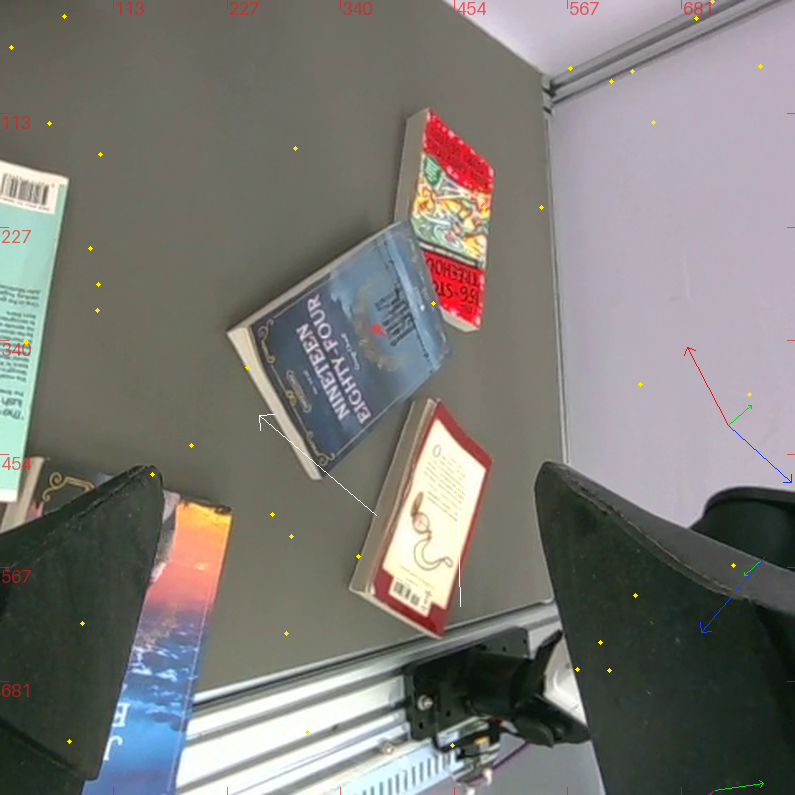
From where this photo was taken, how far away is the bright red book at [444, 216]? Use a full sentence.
The camera sees the bright red book at [444, 216] at a depth of 678mm.
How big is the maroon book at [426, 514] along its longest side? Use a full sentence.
The estimate for the length of the maroon book at [426, 514] is 199mm.
